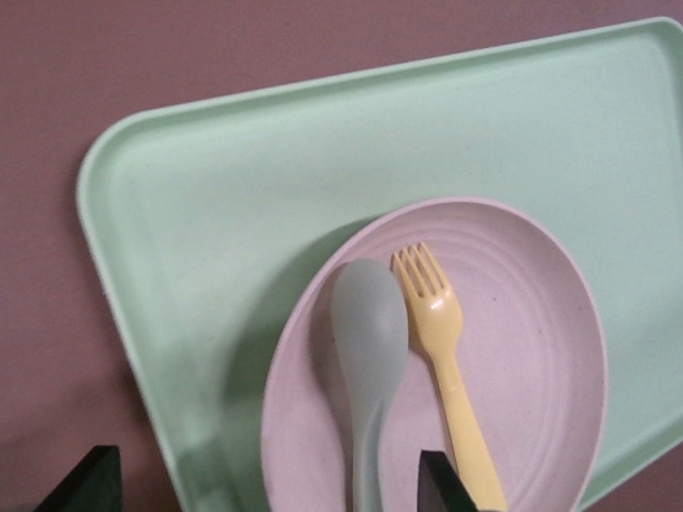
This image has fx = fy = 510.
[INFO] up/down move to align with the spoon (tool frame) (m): 0.045 up
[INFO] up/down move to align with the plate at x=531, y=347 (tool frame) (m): 0.021 up
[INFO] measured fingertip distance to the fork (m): 0.115
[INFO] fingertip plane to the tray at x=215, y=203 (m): 0.055
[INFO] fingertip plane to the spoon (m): 0.053
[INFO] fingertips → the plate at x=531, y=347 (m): 0.175
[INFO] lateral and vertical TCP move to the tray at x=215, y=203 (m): 0.026 to the left, 0.093 up
